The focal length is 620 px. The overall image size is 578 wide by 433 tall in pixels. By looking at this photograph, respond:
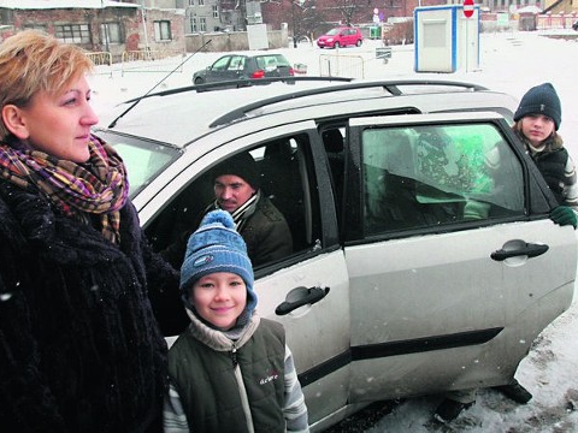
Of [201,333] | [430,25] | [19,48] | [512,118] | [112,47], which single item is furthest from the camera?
[112,47]

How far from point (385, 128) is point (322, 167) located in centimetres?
39

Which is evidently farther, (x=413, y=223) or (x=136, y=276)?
(x=413, y=223)

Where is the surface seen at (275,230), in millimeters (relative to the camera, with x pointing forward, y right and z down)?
(2809, -62, 62)

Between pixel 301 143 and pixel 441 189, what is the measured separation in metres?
0.76

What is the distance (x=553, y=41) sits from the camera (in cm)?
3856

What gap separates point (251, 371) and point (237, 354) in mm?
72

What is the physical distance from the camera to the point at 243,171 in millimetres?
2857

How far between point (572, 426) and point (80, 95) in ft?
10.2

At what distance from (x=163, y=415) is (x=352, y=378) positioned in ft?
3.69

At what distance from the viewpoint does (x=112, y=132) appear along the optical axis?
10.2 feet

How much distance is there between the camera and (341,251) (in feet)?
9.11

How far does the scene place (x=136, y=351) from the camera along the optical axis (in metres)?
1.71

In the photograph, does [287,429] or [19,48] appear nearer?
[19,48]

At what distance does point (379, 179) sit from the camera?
9.66 feet

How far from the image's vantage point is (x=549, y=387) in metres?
3.80

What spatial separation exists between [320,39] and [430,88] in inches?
1696

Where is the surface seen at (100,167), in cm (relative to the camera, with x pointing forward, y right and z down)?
(170, -51, -13)

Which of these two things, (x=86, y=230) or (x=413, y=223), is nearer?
(x=86, y=230)

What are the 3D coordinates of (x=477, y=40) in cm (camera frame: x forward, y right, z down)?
(2042, 619, -579)

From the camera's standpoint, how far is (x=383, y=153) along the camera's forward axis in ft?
9.71

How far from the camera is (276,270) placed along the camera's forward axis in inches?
102

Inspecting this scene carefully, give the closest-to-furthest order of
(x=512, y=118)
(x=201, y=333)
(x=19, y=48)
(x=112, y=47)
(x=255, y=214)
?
(x=19, y=48)
(x=201, y=333)
(x=255, y=214)
(x=512, y=118)
(x=112, y=47)
